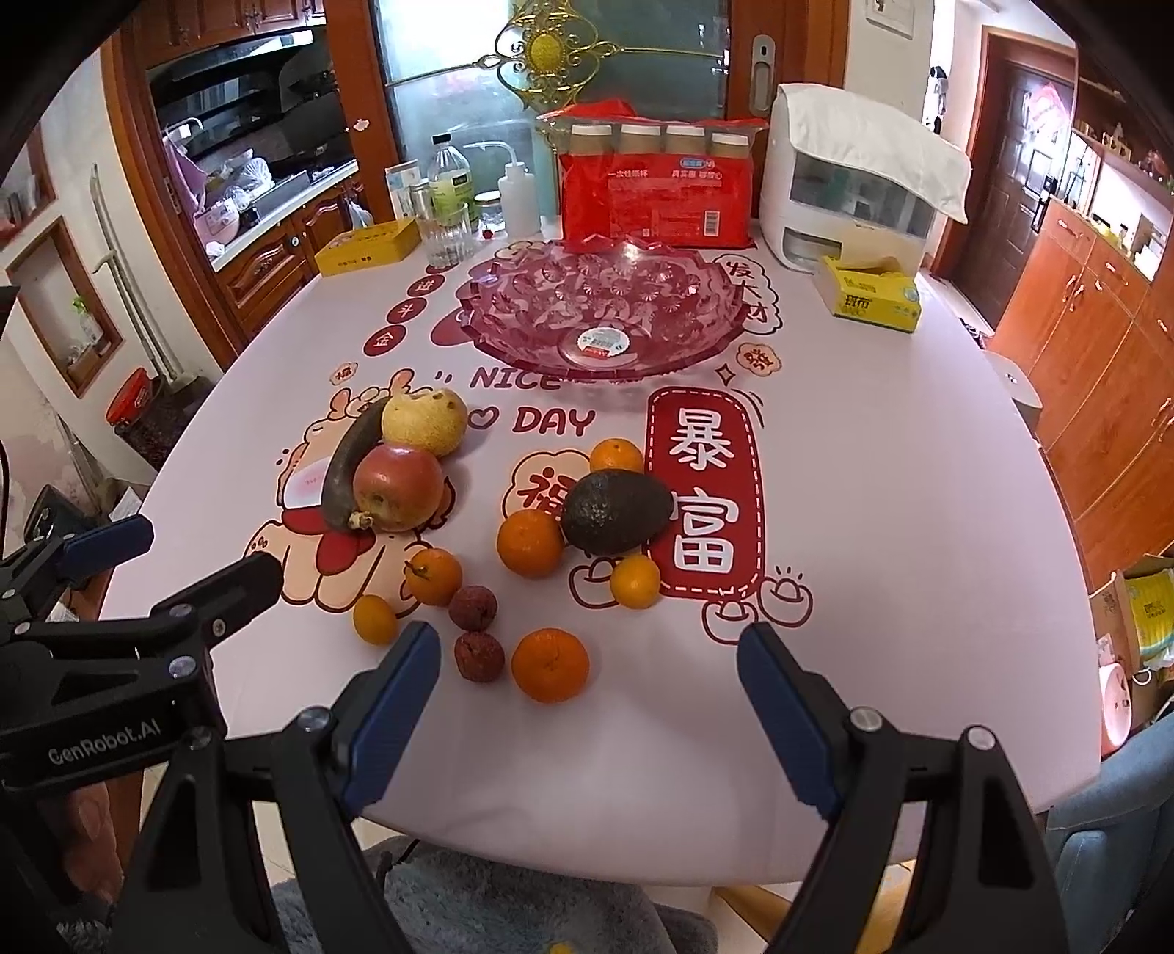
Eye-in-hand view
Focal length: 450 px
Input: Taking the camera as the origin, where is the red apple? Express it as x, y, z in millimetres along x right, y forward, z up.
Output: (-134, 293, 14)
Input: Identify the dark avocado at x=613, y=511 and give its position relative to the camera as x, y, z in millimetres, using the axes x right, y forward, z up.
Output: (16, 280, -4)
